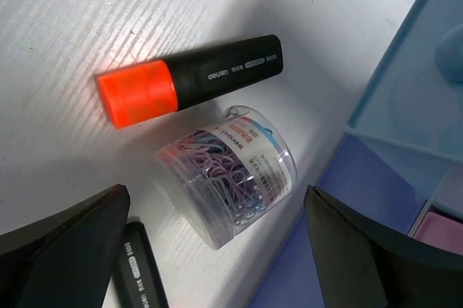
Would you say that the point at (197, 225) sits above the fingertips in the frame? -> no
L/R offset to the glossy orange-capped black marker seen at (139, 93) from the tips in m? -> left by 0.036 metres
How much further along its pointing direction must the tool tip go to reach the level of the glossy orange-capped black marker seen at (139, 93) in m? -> about 0.041 metres
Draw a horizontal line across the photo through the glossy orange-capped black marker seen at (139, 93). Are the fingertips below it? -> yes
